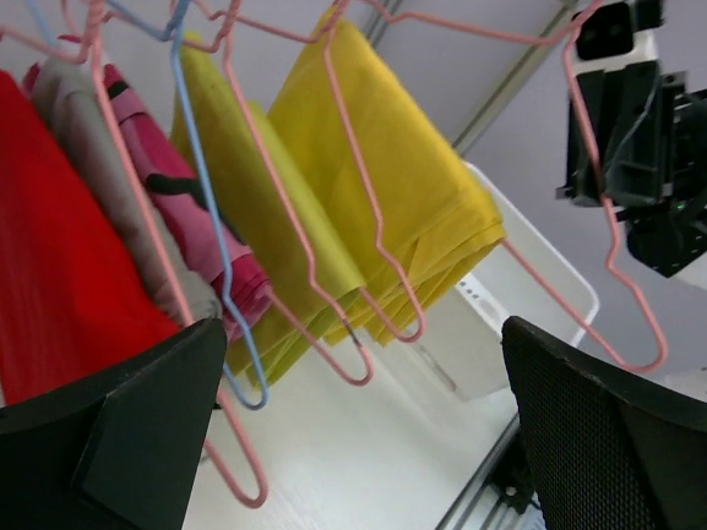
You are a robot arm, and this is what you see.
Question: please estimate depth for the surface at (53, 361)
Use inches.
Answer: 11.3 inches.

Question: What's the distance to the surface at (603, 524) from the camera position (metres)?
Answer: Roughly 0.085 metres.

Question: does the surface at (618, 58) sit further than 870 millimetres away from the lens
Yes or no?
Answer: no

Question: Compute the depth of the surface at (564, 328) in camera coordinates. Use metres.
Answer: About 0.792 metres from the camera.

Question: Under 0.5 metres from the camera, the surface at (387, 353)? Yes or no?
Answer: no

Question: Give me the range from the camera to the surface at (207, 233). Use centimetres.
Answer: Approximately 35.0 centimetres.

